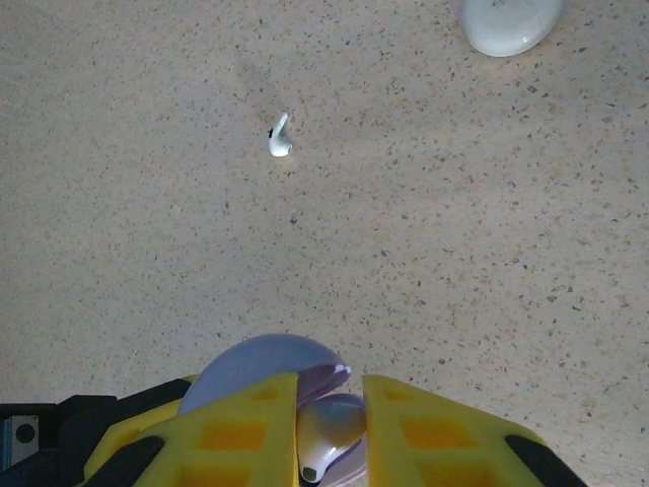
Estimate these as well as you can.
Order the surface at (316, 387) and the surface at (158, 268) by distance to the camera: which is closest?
From the camera's viewpoint, the closer of the surface at (316, 387) and the surface at (158, 268) is the surface at (316, 387).
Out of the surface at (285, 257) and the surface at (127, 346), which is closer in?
When the surface at (285, 257) and the surface at (127, 346) are compared by distance to the camera, the closer is the surface at (285, 257).
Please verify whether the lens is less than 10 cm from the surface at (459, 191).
No
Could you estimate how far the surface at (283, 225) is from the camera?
The image puts the surface at (283, 225) at a depth of 29 cm.
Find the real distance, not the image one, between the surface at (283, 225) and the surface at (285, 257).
The direct distance between the surface at (283, 225) and the surface at (285, 257) works out to 2 cm.
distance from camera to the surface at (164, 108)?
The image puts the surface at (164, 108) at a depth of 35 cm.
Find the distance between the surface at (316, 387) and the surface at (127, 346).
The actual distance between the surface at (316, 387) and the surface at (127, 346) is close to 34 cm.
